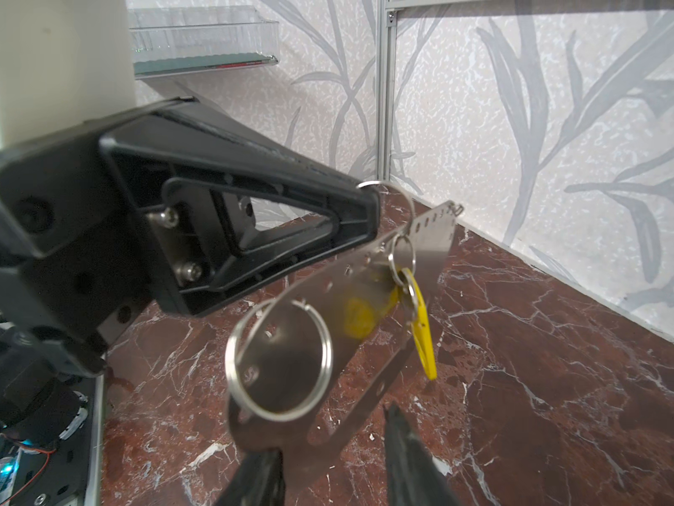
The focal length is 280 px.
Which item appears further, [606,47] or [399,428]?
[606,47]

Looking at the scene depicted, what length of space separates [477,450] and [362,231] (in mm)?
345

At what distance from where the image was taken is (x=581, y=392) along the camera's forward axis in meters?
0.360

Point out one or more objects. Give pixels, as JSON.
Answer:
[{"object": "keyring", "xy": [420, 324]}]

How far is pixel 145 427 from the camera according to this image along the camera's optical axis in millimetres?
364

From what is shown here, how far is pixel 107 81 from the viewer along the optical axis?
10.2 cm

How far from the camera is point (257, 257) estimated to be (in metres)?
0.111

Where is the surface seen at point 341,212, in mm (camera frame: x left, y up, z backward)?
(-1, 12, -94)

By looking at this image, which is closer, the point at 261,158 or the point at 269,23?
the point at 261,158

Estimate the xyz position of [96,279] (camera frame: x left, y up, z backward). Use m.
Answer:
(0.073, -0.008, -0.085)

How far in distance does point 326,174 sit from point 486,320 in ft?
1.465

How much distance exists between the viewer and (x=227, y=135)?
0.095 m

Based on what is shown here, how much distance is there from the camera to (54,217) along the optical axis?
69mm

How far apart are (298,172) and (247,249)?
46 mm

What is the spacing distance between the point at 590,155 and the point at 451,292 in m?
0.285

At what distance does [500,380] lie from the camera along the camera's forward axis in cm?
37.9

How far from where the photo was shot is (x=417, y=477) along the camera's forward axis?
6.4 cm

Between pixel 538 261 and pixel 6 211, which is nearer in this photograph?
pixel 6 211
